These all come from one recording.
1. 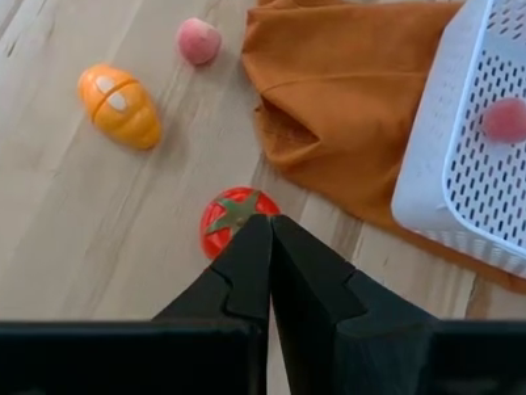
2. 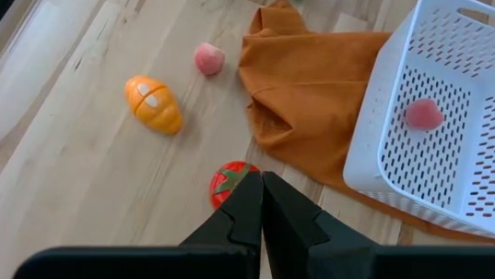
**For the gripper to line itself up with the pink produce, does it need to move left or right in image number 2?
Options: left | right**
right

